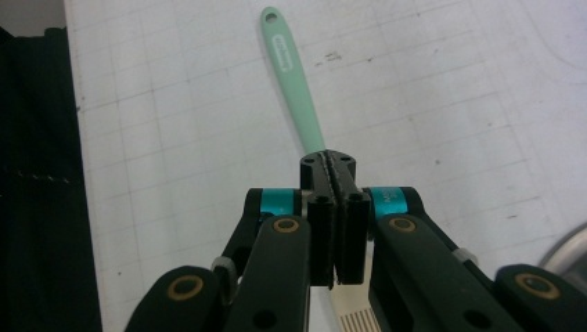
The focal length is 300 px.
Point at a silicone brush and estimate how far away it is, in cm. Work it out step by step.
Location: (277, 38)
Opposite edges: (278, 84), (303, 75)
Size in pixels = sqrt((303 - 278)^2 + (84 - 75)^2) = 27 px
True size ≈ 1.5 cm
Depth = focal length * true size / size in pixels = 300 * 1.5 / 27 = 16.7 cm
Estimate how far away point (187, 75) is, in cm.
18.4
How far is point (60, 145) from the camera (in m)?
0.33
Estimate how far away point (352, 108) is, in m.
0.17
